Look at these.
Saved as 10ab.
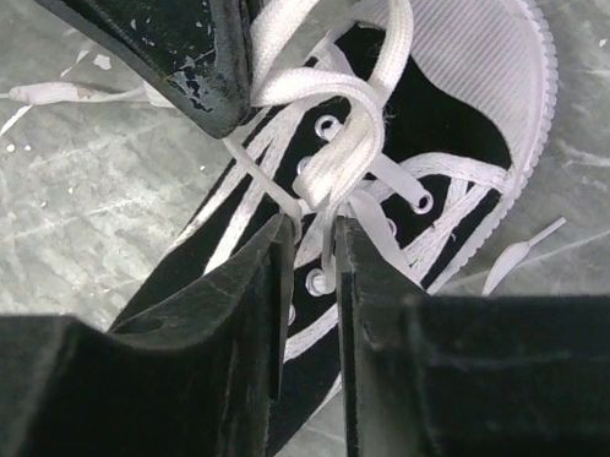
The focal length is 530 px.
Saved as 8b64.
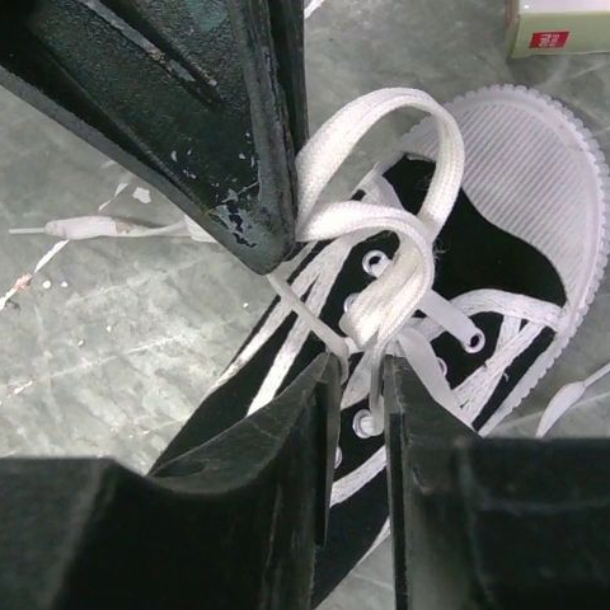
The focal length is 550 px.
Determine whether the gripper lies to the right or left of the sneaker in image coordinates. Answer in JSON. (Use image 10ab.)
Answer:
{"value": "left"}
